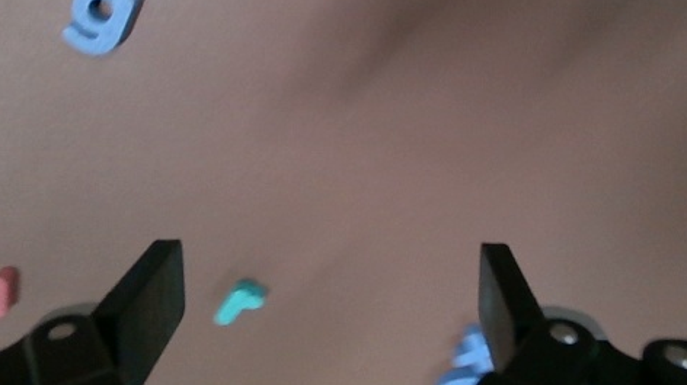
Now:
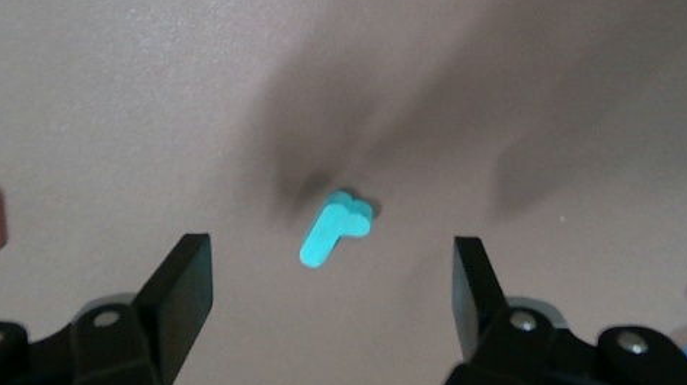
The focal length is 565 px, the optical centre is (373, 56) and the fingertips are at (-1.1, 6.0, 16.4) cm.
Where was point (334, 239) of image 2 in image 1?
[238, 310]
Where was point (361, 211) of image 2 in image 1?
[258, 293]
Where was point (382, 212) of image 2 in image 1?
[270, 294]
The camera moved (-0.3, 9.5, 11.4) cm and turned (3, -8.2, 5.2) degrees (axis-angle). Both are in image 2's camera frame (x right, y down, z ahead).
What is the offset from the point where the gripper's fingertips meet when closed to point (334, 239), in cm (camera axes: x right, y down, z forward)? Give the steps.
Match in image 1: (238, 310)
Lens distortion: small
Without the rotation = (238, 310) rotated by (-3, 8.2, -5.2) degrees = (344, 348)
Parallax in y = 348 - 239 = 109 px
Pixels from centre = 348 - 56 = 292 px
Depth = (focal length × move down - pixels from centre × move ahead) / parallax = (565 × 9.5 - 292 × 11.4) / 109 = (5367.5 - 3328.8) / 109 = 2038.7 / 109 = 18.7 cm
Right of the camera = (x - centre x) × depth / focal length = (334 - 373) × 18.7 / 565 = -1.3 cm
Down from the camera = (y - centre y) × depth / focal length = (239 - 56) × 18.7 / 565 = 6.1 cm
Offset = (right, down, depth) - fingertips = (-1.3, 6.1, 18.7) - (-1.1, 6.0, 16.4) = (-0.2, 0.1, 2.3) cm
Would the fingertips close on that exact spot? no
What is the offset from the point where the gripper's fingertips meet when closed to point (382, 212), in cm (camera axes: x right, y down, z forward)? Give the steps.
Match in image 1: (270, 294)
Lens distortion: small
Without the rotation = (270, 294) rotated by (-3, 8.2, -5.2) degrees = (374, 331)
Parallax in y = 331 - 212 = 119 px
Pixels from centre = 331 - 56 = 275 px
Depth = (focal length × move down - pixels from centre × move ahead) / parallax = (565 × 9.5 - 275 × 11.4) / 119 = (5367.5 - 3135) / 119 = 2232.5 / 119 = 18.8 cm
Right of the camera = (x - centre x) × depth / focal length = (382 - 373) × 18.8 / 565 = 0.3 cm
Down from the camera = (y - centre y) × depth / focal length = (212 - 56) × 18.8 / 565 = 5.2 cm
Offset = (right, down, depth) - fingertips = (0.3, 5.2, 18.8) - (-1.1, 6.0, 16.4) = (1.4, -0.8, 2.4) cm
Would the fingertips close on that exact spot? no
